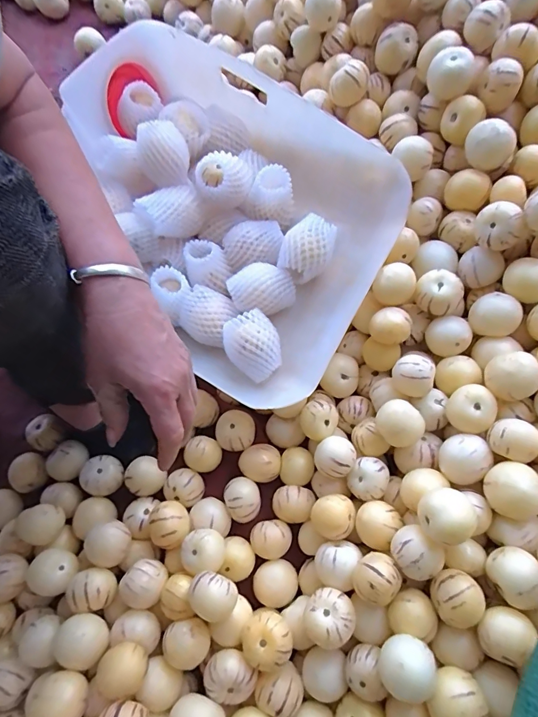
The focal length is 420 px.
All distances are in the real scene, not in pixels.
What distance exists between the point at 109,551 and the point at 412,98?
0.673 m

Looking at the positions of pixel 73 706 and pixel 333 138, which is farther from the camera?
pixel 333 138

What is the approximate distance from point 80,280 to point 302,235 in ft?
0.910

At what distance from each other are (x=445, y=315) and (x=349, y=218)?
6.91 inches

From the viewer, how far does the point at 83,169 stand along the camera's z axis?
0.334 meters

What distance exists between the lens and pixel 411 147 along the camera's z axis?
1.718 feet

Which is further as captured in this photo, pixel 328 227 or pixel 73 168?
pixel 328 227

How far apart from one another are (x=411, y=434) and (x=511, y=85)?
0.413 m

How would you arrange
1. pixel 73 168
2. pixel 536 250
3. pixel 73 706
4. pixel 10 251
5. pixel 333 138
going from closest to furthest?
1. pixel 10 251
2. pixel 73 168
3. pixel 73 706
4. pixel 536 250
5. pixel 333 138

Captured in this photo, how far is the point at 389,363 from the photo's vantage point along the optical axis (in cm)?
51.3

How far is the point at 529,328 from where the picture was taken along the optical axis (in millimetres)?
475

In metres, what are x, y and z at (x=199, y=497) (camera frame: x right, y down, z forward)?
(-0.084, 0.169, 0.498)

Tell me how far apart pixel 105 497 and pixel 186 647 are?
202 millimetres

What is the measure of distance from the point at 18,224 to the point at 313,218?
0.358m

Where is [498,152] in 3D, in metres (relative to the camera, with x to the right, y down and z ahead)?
(0.271, -0.242, 0.498)

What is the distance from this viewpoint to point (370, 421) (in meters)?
0.485

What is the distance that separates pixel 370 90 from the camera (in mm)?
591

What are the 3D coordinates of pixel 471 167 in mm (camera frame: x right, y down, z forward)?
(251, -235, 522)

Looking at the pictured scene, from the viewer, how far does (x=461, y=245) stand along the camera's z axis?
0.520 m

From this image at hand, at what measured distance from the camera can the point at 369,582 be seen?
15.19 inches

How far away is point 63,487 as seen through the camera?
508 millimetres

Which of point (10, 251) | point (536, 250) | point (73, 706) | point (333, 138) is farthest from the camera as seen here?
point (333, 138)

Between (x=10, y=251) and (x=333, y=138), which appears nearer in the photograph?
(x=10, y=251)
